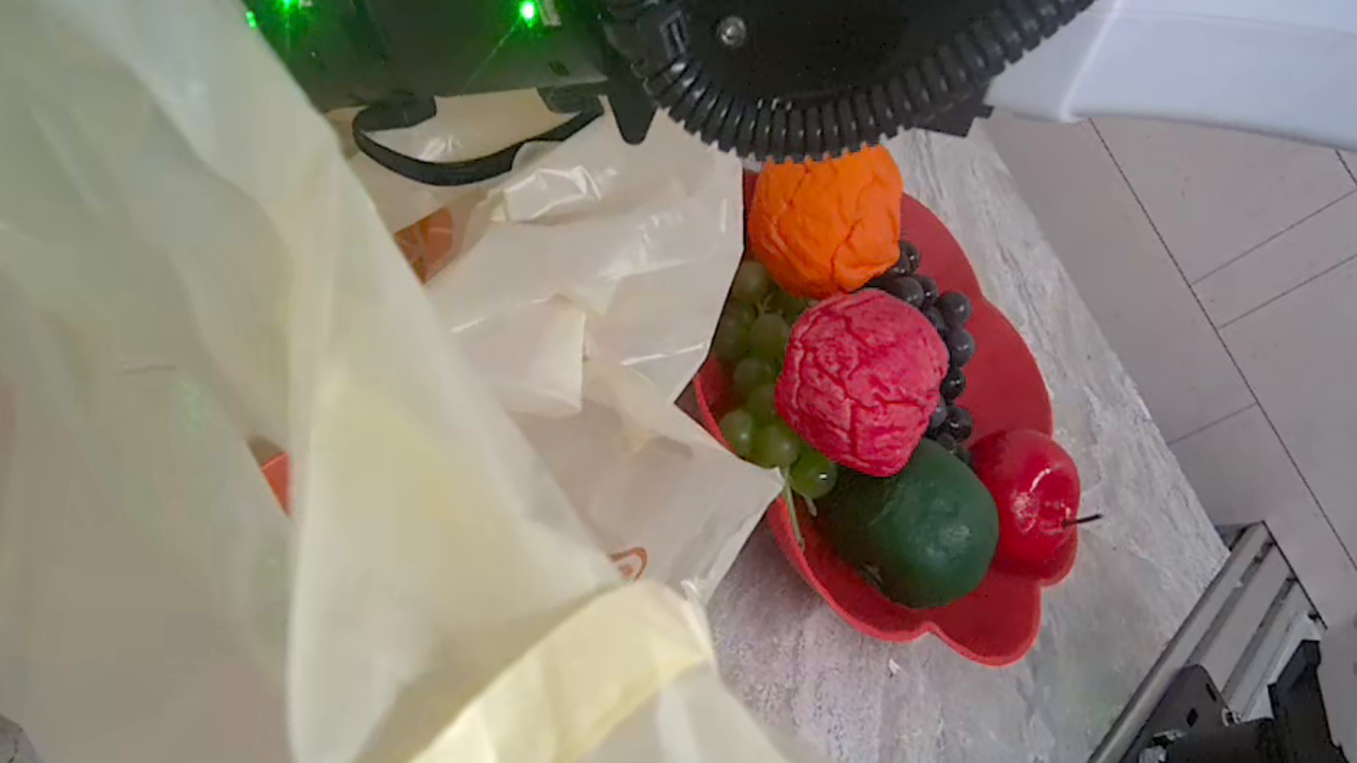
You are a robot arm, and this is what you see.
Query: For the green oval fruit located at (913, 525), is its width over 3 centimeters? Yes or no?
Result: yes
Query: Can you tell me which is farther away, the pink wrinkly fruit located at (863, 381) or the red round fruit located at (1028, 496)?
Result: the red round fruit
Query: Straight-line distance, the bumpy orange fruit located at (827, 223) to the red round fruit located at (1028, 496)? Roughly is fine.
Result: 16 centimeters
